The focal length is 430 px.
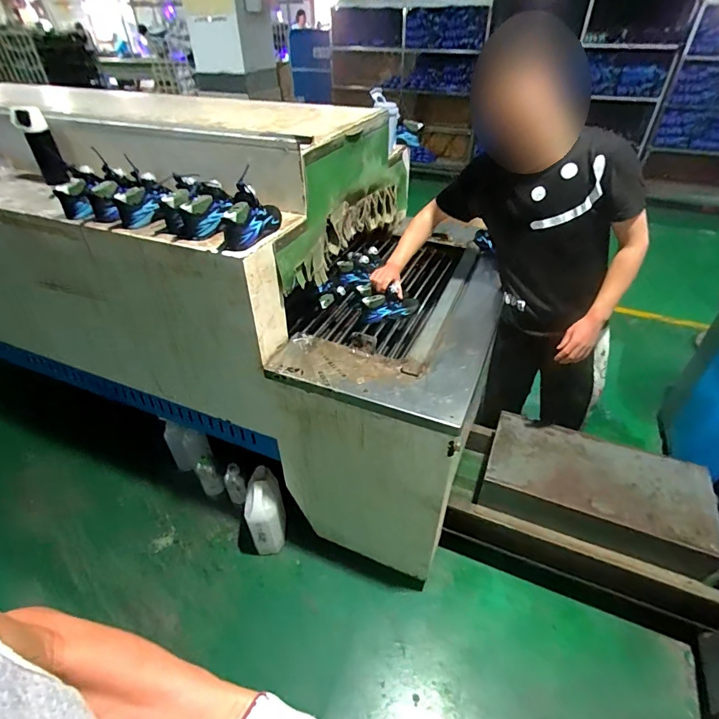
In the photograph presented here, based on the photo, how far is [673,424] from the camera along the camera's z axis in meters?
1.893

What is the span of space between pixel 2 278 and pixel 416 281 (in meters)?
1.374

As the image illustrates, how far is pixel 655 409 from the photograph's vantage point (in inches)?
79.37

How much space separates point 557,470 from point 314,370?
84.9 cm

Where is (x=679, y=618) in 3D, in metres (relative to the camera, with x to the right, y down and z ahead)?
(0.971, 0.787, 1.301)

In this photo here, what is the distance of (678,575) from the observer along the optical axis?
48.11 inches

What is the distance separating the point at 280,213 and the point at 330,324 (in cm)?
39.2

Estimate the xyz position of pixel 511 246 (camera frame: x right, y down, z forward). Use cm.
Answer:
(45.1, -33.5, 127.6)

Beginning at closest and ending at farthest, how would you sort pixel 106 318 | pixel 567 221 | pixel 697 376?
pixel 567 221 < pixel 106 318 < pixel 697 376

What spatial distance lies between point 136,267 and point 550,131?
111.2 cm

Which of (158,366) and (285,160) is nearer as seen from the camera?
(285,160)

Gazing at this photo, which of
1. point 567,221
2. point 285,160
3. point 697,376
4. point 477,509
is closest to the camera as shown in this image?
point 285,160

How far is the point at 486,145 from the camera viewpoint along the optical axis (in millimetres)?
1167

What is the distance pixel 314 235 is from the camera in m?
1.118

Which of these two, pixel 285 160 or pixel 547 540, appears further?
pixel 547 540

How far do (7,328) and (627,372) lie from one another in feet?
9.285

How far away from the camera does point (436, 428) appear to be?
0.961 metres

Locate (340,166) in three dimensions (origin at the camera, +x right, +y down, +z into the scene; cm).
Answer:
(-5.1, -52.6, 116.6)

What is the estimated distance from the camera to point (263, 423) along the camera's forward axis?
1.270m

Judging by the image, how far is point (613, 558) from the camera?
1289mm

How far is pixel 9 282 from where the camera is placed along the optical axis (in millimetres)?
1361

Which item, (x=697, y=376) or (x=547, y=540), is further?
(x=697, y=376)

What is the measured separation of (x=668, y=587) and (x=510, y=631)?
0.499 metres
